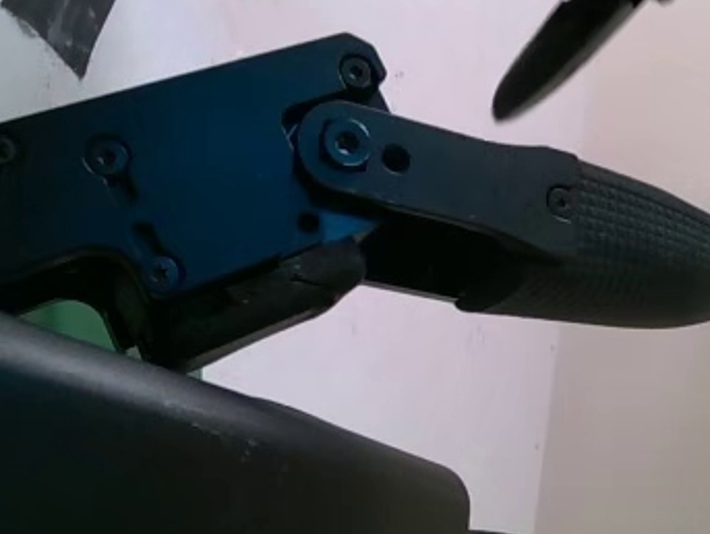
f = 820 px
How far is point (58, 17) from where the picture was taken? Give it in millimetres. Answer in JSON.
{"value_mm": 229}
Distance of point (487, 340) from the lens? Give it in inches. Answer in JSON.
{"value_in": 21.7}
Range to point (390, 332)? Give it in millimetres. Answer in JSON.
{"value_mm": 434}
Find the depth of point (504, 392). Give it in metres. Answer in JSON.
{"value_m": 0.585}
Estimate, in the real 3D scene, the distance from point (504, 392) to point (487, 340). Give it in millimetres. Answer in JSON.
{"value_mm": 56}
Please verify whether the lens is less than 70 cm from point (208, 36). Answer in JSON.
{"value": true}
